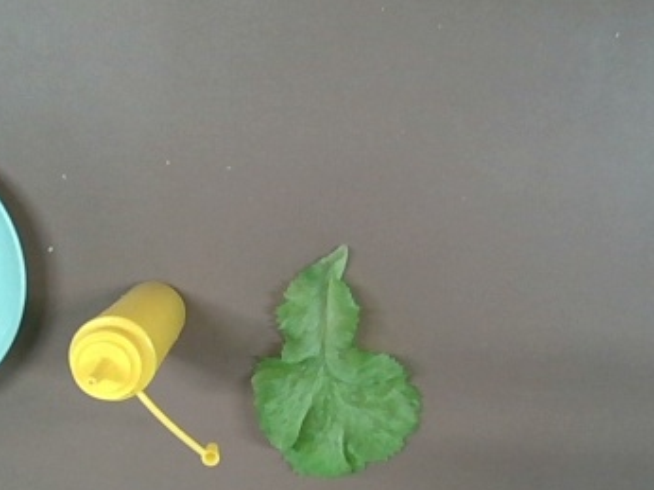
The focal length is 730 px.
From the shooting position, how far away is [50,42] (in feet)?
1.659

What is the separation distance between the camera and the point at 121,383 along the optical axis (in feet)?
1.243

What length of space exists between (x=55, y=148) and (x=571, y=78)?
1.178ft

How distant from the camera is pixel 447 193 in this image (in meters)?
0.524

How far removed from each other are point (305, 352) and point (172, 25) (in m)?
0.242

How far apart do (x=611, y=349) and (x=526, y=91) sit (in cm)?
19.5

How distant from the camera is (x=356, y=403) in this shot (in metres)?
0.527

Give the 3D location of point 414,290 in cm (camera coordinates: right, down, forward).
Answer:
(6.3, 3.4, 53.1)

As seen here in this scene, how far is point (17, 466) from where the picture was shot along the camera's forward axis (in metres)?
0.538

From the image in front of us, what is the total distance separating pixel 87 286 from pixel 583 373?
0.369 meters

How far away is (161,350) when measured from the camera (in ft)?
1.393

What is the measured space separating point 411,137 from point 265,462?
0.860 feet

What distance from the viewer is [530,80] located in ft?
1.696

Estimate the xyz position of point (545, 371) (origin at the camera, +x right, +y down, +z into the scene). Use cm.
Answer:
(16.1, 9.4, 54.0)

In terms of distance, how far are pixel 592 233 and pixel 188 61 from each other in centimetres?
30.7

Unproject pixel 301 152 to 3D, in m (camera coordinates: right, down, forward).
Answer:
(-0.018, -0.063, 0.518)

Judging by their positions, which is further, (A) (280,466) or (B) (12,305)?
(A) (280,466)

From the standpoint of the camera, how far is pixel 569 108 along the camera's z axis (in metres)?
0.520

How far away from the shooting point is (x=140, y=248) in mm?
523
